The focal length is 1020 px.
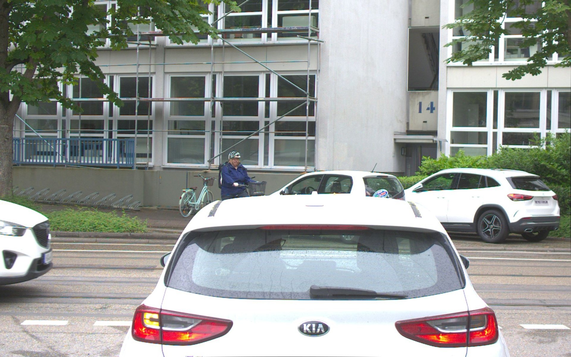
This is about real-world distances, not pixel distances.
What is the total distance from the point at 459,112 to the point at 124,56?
38.2 ft

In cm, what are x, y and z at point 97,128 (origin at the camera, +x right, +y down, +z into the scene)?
(-684, -168, 3742)

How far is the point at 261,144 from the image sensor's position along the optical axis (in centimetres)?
3087

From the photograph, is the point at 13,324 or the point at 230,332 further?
the point at 13,324

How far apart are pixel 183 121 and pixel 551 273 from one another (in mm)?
18684

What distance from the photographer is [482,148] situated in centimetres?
3536

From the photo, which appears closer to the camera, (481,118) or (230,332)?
(230,332)

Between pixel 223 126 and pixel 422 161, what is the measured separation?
8893 millimetres

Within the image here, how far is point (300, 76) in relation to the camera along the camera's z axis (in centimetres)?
3288

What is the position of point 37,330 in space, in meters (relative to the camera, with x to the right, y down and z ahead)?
(-2.33, 1.46, 9.67)

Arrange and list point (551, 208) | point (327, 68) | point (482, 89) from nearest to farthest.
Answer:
1. point (551, 208)
2. point (327, 68)
3. point (482, 89)

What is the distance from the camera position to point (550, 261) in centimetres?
1751

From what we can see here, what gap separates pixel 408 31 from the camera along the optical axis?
35.8 m

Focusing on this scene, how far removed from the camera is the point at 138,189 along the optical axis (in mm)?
30459

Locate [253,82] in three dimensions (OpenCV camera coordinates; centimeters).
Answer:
(-106, -322, 3574)

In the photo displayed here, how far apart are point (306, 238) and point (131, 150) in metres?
26.6

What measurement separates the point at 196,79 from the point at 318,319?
29593 millimetres

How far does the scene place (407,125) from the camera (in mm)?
35905

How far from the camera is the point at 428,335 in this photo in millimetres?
4068

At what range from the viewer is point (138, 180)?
30.5 meters

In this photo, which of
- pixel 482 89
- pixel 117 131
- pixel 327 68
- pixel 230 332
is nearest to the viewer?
pixel 230 332

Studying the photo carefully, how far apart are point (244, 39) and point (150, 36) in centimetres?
296

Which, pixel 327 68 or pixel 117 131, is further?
pixel 117 131
